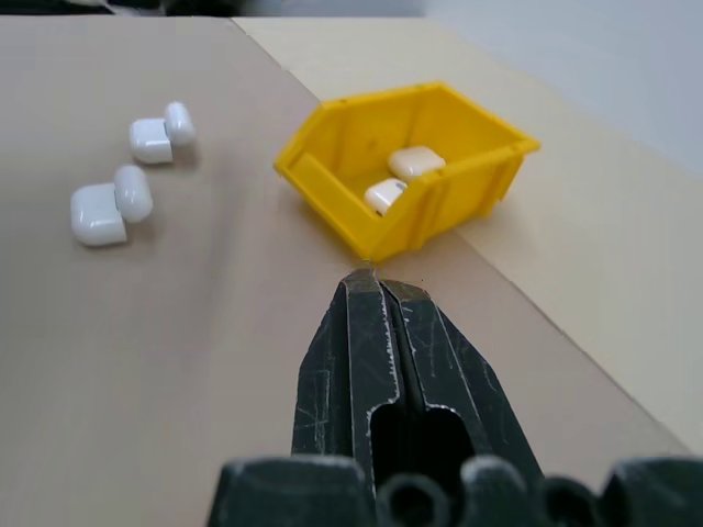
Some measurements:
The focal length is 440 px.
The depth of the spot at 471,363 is 6cm.
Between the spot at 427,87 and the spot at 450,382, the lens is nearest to the spot at 450,382.
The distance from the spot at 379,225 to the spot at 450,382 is 22cm.
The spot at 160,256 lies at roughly 28cm from the camera.
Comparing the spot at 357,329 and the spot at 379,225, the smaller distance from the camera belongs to the spot at 357,329.
